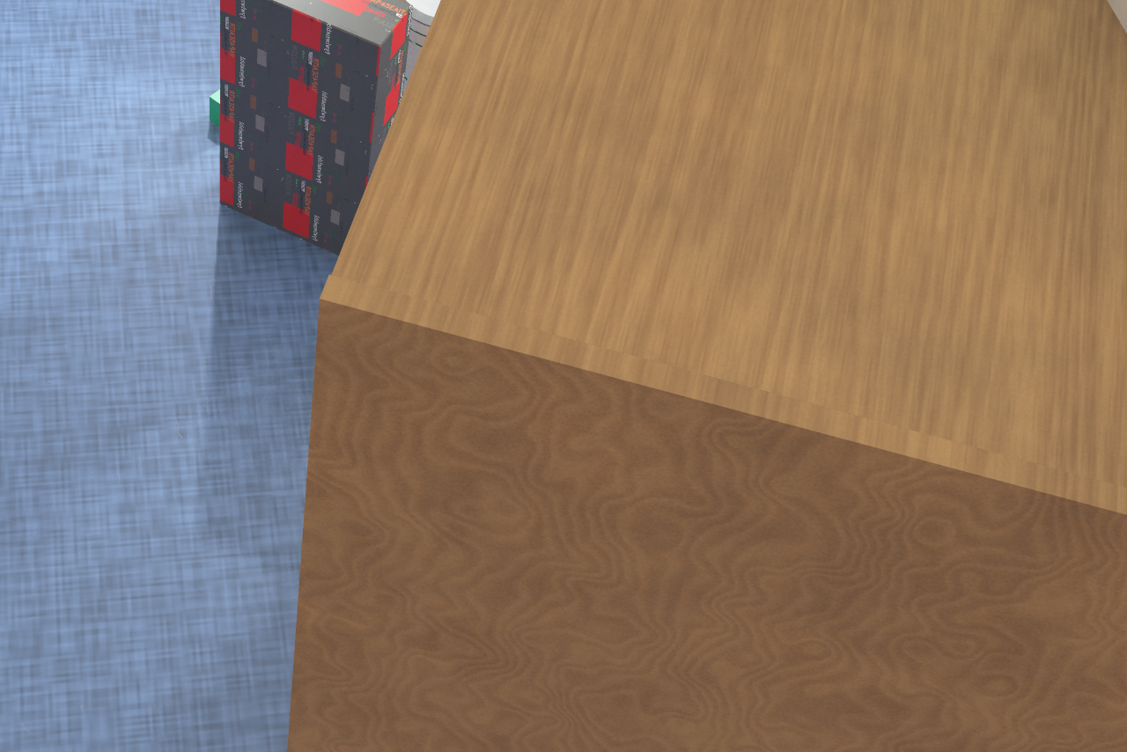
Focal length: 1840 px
Q: Does point <349, 38> or point <409, 68> sit farther from the camera?
A: point <409, 68>
Q: I want to know how far the box at pixel <307, 107> is from the camera.
A: about 105 centimetres
Q: Point <1038, 85> — depth?
A: about 57 centimetres
Q: I wonder if point <196, 18> is further away from the camera than point <780, 649>.
A: yes
Q: How far back from the lens is point <710, 724>?
A: about 61 centimetres
Q: Tell me the distance from the camera to point <282, 159>.
A: about 109 centimetres
Q: How far do you reckon the box at pixel <307, 107> is from point <282, 159>?
A: about 5 centimetres
